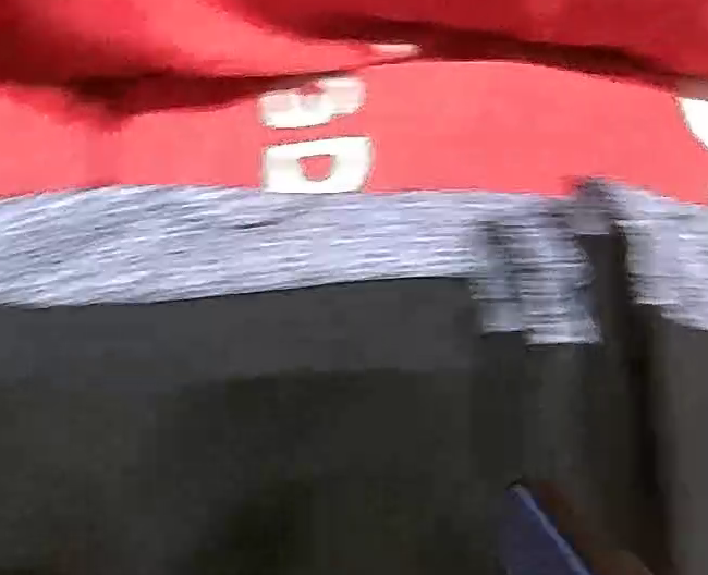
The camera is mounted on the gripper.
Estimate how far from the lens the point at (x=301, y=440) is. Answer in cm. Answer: roughly 19.8 cm
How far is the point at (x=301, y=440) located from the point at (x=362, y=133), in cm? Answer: roughly 12.6 cm
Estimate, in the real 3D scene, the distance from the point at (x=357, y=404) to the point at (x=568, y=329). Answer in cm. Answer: roughly 6.9 cm
